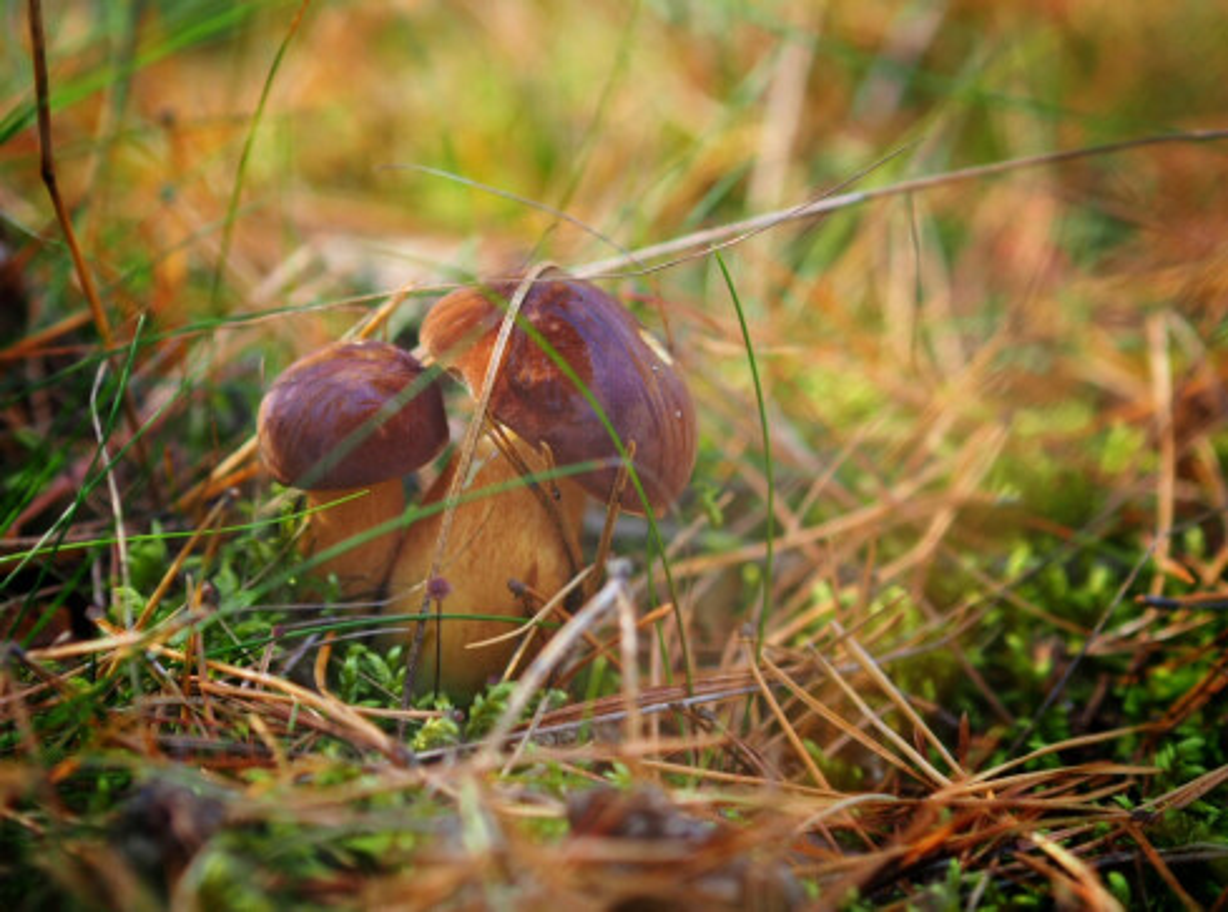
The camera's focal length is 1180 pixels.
Out of the point at (1035,699) and the brown mushroom cap seen at (558,398), closest to the camera is the brown mushroom cap seen at (558,398).
Out of the point at (237,682) and the point at (1015,707), closest to the camera is the point at (237,682).
The mushroom seen at (541,443) is at a depth of 8.1 inches.
The mushroom stem seen at (483,569) sits 8.8 inches from the camera.
